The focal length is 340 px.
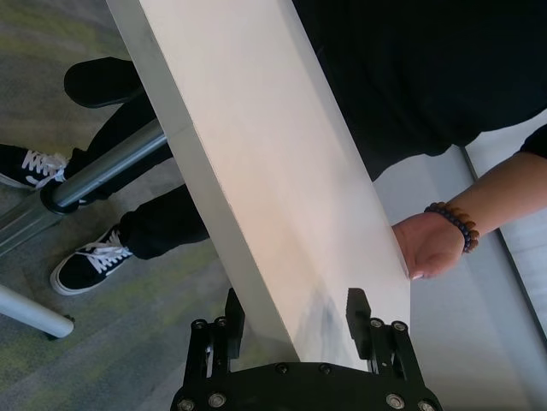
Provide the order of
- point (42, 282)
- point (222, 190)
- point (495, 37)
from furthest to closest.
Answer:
point (42, 282) > point (495, 37) > point (222, 190)

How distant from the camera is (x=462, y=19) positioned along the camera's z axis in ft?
1.329

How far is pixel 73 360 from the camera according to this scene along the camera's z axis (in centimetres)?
79.5

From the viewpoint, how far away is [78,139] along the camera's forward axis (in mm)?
1036

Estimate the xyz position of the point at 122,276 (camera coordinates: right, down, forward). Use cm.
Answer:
(-44.8, 20.4, 99.7)

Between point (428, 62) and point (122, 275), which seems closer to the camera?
point (428, 62)

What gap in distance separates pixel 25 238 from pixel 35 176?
38.7cm

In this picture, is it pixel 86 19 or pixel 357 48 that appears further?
pixel 86 19

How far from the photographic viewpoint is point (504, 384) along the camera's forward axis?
4.254 feet

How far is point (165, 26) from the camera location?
0.502 feet

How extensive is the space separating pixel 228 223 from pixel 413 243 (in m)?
0.392

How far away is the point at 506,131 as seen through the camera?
1.124 m

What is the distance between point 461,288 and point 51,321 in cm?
134.1

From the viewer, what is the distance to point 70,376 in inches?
30.65

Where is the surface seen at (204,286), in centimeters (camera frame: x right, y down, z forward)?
(-26.1, 30.0, 128.2)

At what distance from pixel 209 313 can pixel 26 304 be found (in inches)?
25.59

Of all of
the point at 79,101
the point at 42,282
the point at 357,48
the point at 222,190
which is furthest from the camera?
the point at 42,282

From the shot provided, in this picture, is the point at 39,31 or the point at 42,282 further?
the point at 39,31

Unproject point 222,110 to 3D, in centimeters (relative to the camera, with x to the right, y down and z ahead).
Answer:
(-2.6, -5.0, 17.2)

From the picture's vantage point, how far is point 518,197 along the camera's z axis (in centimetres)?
45.0

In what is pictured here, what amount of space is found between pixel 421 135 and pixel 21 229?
0.614 m

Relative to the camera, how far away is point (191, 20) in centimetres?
17.7

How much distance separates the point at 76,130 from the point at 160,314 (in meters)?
0.632
